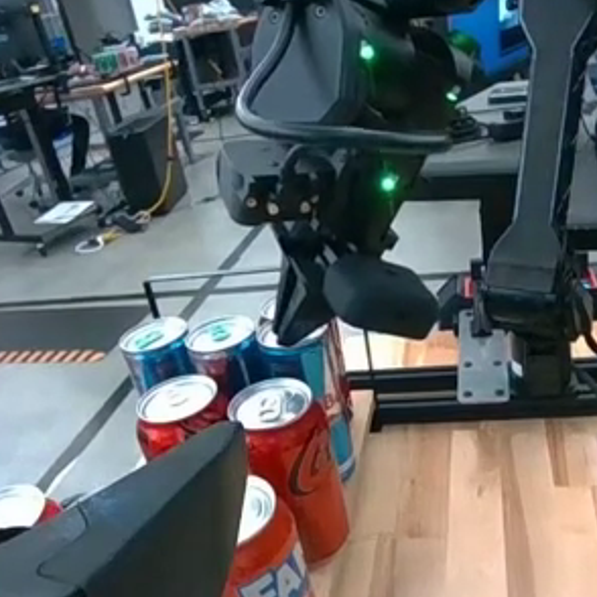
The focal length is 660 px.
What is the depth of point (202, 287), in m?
3.264
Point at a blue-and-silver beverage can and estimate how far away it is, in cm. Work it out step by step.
Position in the image: (153, 344)
Edges: (128, 364), (182, 342)
Size in pixels = √((182 − 128)² + (364 − 342)²) = 58 px
True size ≈ 4.3 cm
Depth = focal length × true size ÷ size in pixels = 660 × 4.3 ÷ 58 = 48.9 cm
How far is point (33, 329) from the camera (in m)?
3.090
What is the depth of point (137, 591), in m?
0.068
